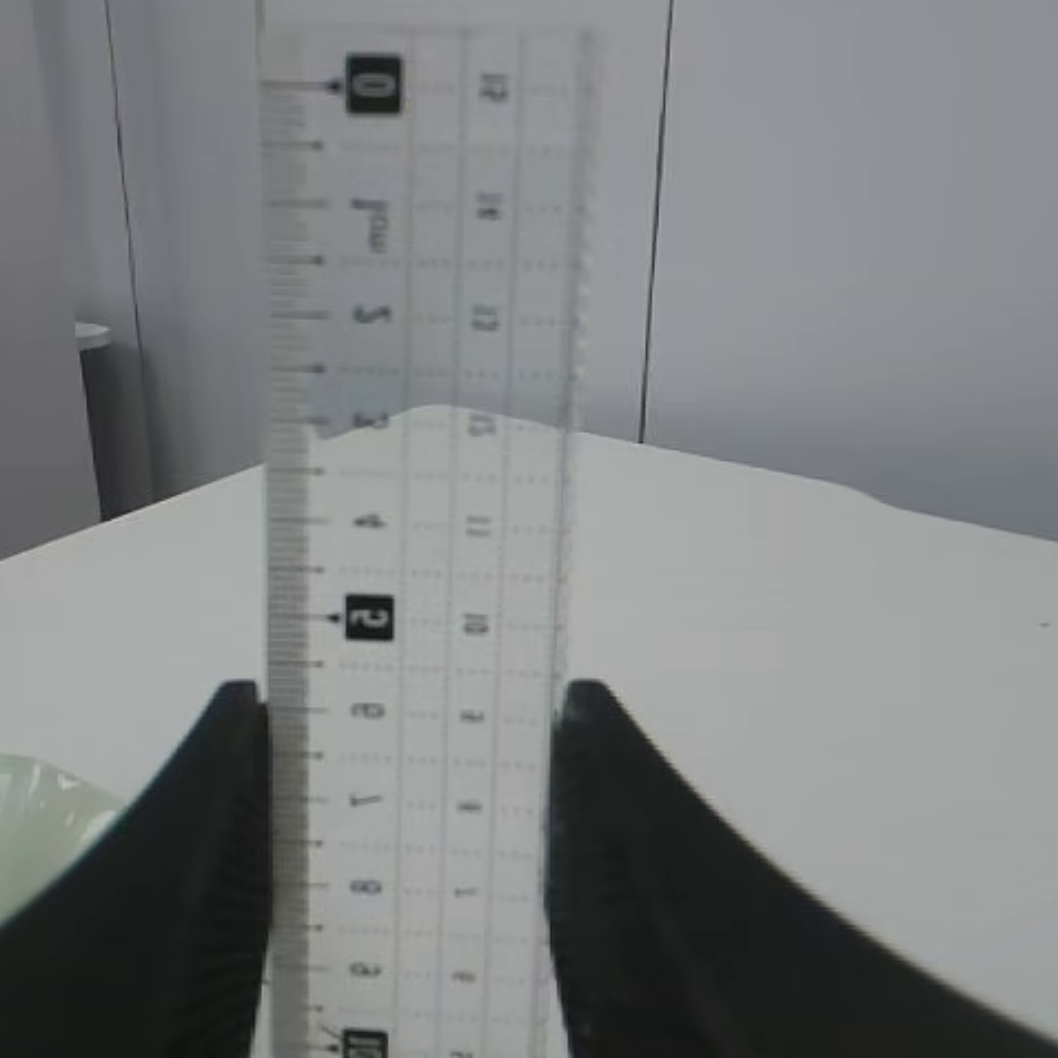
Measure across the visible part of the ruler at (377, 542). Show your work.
Real size ≈ 2.9 cm
Endpoints: (269, 542), (566, 542)
Size in pixels = 566 − 269 = 297 px
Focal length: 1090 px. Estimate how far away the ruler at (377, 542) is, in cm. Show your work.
Distance from the camera = focal length × real size / size in pixels = 1090 × 2.9 / 297 = 10.6 cm
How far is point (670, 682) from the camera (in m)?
0.571
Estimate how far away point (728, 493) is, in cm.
82.7
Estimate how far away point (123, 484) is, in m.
1.689
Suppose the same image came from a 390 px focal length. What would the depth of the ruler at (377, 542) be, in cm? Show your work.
Distance from the camera = focal length × real size / size in pixels = 390 × 2.9 / 297 = 3.8 cm
